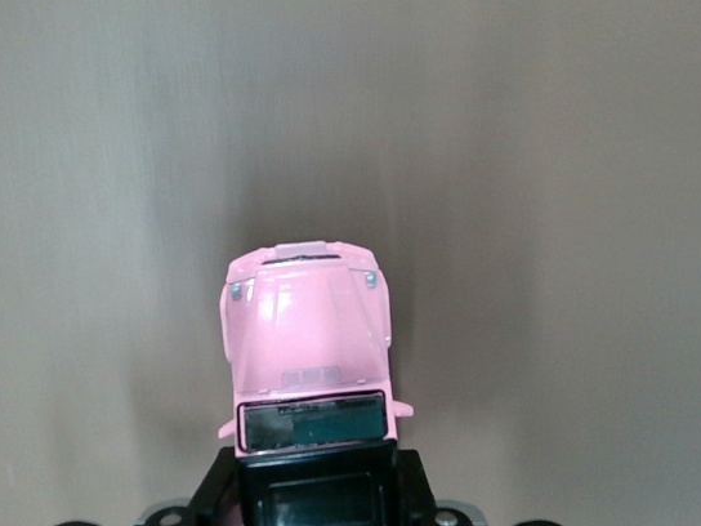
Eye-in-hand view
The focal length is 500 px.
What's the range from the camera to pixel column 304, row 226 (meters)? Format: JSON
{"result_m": 0.166}
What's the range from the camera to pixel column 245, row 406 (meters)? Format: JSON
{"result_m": 0.136}
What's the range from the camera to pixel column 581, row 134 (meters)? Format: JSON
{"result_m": 0.177}
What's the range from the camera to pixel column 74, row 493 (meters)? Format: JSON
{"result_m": 0.164}
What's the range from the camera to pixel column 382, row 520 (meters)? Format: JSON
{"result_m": 0.129}
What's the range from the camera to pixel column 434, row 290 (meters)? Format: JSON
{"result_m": 0.175}
